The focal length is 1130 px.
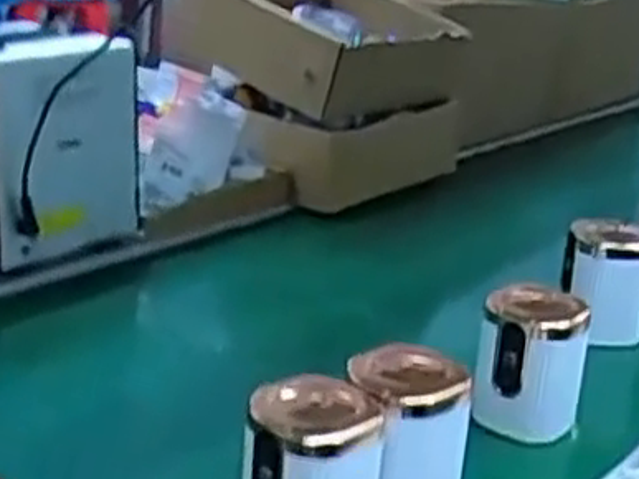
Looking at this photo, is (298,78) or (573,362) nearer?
(573,362)

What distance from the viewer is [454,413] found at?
525 millimetres

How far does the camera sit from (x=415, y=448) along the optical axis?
1.703 feet

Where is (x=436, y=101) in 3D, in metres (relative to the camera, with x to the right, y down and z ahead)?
(0.111, -0.130, 1.065)

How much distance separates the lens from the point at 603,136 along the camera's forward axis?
1467mm

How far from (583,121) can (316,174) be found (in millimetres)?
587

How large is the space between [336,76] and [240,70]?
0.282 feet

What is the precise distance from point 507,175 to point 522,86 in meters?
0.10

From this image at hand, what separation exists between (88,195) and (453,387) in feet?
1.20

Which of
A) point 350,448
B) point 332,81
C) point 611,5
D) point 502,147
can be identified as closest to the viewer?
point 350,448

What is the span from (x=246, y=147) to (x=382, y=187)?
0.414 feet

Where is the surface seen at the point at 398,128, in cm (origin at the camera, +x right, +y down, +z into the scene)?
(7.1, -10.0, 100.8)

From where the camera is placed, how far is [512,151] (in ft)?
4.14

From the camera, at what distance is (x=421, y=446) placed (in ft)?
1.71

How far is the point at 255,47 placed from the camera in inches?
36.77

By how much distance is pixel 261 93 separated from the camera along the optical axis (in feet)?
3.17

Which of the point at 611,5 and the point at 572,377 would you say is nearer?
the point at 572,377

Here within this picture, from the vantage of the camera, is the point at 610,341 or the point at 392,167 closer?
the point at 610,341

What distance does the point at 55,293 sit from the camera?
2.585 ft

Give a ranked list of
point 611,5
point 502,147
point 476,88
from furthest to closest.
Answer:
point 611,5, point 502,147, point 476,88

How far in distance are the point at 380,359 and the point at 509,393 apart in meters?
0.11

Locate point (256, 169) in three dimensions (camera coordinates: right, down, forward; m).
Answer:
(-0.054, -0.061, 0.985)

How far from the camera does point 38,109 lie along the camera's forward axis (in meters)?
0.74
